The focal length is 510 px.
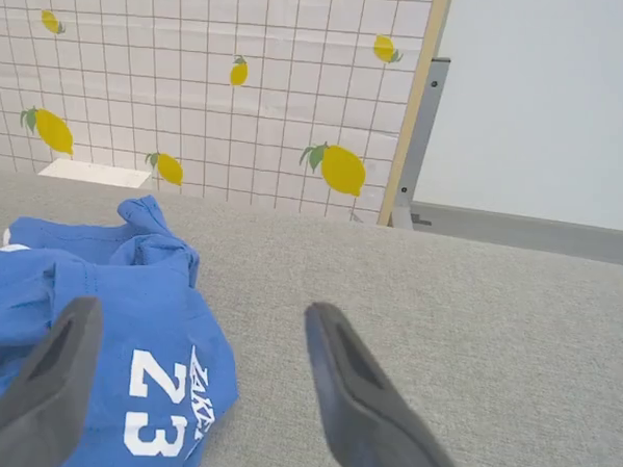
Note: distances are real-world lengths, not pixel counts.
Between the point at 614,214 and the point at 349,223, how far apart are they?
886mm

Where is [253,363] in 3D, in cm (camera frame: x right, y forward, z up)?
(-3.3, 30.4, -7.8)

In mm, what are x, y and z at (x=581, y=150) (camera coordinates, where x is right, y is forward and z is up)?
(500, 1122, 154)

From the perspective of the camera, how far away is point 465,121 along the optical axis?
1.11m

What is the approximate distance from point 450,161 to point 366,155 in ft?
0.86

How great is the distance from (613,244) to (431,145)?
42.6 cm

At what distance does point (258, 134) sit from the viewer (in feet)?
3.15

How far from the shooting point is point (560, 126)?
1.10 meters

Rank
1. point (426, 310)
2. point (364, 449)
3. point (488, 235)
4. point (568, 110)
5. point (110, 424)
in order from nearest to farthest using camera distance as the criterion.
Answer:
point (364, 449) → point (110, 424) → point (426, 310) → point (568, 110) → point (488, 235)

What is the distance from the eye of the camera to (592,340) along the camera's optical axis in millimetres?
384

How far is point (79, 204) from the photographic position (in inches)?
17.50

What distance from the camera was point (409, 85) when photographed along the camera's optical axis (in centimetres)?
90.2

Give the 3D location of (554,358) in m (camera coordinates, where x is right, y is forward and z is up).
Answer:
(0.149, 0.359, -0.079)

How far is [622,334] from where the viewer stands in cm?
39.9

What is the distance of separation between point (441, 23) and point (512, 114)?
31.6 cm

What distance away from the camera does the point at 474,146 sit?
113.3 centimetres

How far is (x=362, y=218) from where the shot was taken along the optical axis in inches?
39.94

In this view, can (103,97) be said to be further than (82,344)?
Yes

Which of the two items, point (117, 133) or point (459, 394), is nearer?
point (459, 394)

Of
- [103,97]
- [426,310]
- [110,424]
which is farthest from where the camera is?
[103,97]

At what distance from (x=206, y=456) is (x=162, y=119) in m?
0.82

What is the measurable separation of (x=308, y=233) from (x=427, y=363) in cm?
16.3

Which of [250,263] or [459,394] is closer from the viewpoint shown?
[459,394]
